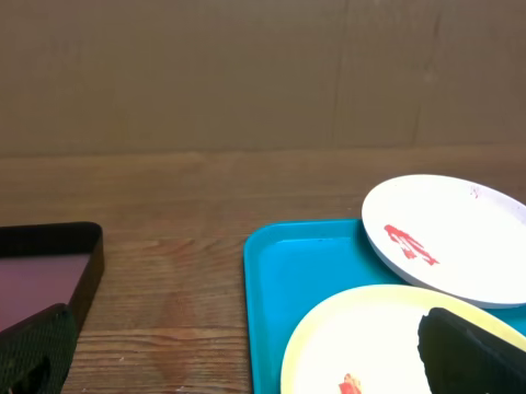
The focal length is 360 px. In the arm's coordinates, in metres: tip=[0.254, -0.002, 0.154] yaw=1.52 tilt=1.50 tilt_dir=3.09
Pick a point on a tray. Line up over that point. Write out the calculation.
Tray: at (274, 274)
Going straight down, the gripper lands: below the image
Error right in the image ≈ 0.025 m
Error up in the image ≈ 0.199 m
Image right, in the arm's axes = (cos(yaw), sin(yaw)) = (cos(1.52), sin(1.52)) = (0.051, 0.999)
Image up, in the arm's axes = (-sin(yaw), cos(yaw)) = (-0.999, 0.051)
Move = error right * image right + error up * image up = 0.025 * (0.051, 0.999) + 0.199 * (-0.999, 0.051) = (-0.198, 0.035) m
Target = tip + move = (0.254, -0.002) + (-0.198, 0.035) = (0.056, 0.033) m
Length of the move = sqrt((-0.198)^2 + 0.035^2) = 0.201 m
Lined up already (within 0.02 m)? 0.201 >= 0.02, so no
